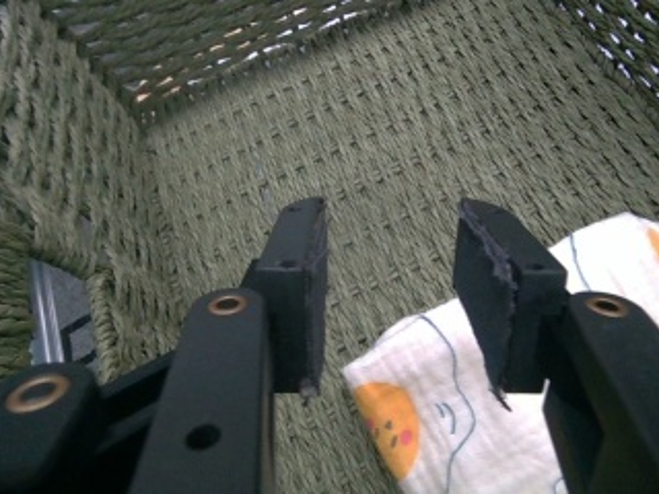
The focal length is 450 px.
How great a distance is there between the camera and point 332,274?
21.4 centimetres

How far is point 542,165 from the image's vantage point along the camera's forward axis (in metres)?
0.210

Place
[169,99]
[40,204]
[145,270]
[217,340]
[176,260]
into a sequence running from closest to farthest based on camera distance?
[217,340], [40,204], [145,270], [176,260], [169,99]

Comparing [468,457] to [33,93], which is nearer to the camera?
[468,457]

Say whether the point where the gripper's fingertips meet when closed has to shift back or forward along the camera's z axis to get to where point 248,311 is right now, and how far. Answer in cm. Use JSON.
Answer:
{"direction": "back", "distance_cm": 3.6}

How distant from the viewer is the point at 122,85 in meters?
0.260

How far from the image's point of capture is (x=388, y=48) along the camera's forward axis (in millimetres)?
260

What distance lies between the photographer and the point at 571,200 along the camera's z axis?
0.200 meters

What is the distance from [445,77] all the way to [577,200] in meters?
0.099

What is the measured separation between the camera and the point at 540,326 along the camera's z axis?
77mm

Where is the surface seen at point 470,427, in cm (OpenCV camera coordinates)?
(4.9, 6.3, 15.1)

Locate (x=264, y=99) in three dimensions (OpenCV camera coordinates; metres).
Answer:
(-0.037, -0.086, 0.265)

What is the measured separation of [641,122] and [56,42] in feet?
0.913

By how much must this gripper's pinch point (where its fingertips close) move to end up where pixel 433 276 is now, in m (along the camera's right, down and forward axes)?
(0.030, 0.012, 0.091)

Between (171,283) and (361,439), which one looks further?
(171,283)

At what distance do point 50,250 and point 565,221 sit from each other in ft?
0.661

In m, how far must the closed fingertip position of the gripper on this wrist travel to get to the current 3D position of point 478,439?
0.082

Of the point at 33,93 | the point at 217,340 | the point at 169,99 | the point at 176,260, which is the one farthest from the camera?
the point at 169,99

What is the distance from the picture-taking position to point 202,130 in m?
0.267

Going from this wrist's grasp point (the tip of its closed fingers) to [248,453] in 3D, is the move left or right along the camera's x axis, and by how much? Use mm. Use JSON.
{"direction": "left", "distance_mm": 27}

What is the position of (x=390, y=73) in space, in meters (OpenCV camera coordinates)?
(0.035, -0.099, 0.253)

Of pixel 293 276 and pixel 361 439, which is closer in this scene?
pixel 293 276

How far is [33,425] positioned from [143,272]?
0.505 ft

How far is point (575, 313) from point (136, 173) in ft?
0.740

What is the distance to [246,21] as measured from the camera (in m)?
0.255

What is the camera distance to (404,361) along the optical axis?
163mm

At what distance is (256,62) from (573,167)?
191 mm
